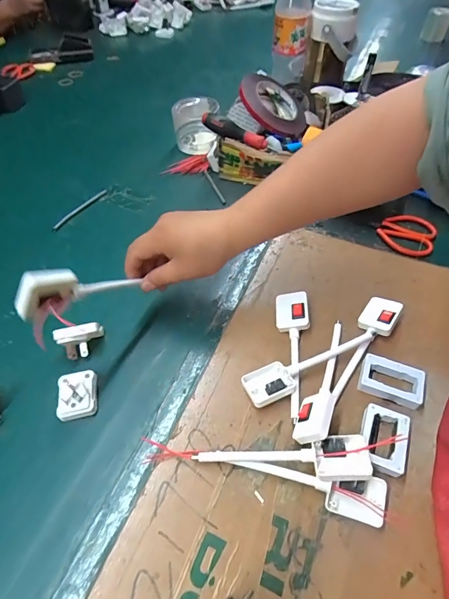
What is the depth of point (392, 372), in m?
0.38
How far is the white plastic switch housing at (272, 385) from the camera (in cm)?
38.5
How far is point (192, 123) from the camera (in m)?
0.64
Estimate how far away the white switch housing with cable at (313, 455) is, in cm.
33.4
